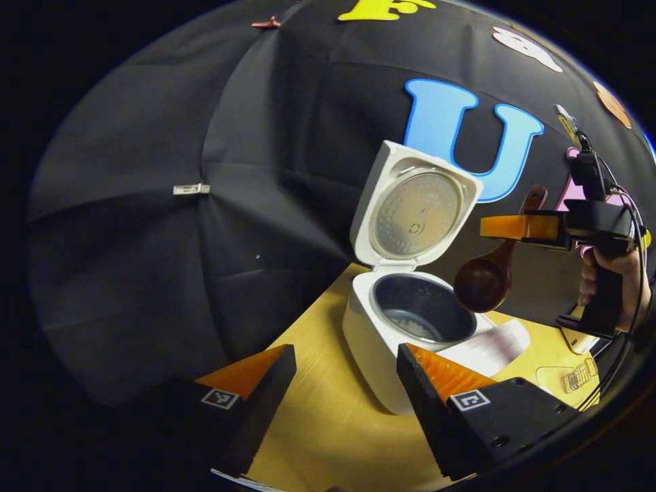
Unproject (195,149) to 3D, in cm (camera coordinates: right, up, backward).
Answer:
(-35.7, 28.8, -45.1)

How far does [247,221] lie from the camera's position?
612 mm

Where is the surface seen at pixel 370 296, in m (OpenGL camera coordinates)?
(0.069, -0.094, -0.345)

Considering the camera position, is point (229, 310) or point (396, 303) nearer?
point (396, 303)

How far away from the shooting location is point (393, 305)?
453 millimetres

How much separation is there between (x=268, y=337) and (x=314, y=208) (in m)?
0.598

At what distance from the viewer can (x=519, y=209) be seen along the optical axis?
37.3cm

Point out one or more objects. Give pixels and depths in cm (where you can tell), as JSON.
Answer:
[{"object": "white rice cooker", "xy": [376, 335], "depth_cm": 27.8}, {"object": "dark wooden spoon", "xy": [485, 280]}, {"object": "black cloth wall", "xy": [150, 273]}, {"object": "yellow tabletop", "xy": [321, 424]}, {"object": "white dish", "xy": [495, 348], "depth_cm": 19.6}]

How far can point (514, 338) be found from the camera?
211mm

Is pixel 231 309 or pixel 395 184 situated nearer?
pixel 395 184

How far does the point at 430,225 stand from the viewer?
404 mm

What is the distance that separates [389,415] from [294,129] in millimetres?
742

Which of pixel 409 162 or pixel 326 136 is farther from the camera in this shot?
pixel 326 136

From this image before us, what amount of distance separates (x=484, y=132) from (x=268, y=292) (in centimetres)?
82.9

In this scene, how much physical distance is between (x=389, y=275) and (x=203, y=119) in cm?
64.8

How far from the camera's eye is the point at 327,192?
571 mm

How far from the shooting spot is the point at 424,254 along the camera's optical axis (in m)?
0.452

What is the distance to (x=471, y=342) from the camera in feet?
0.685
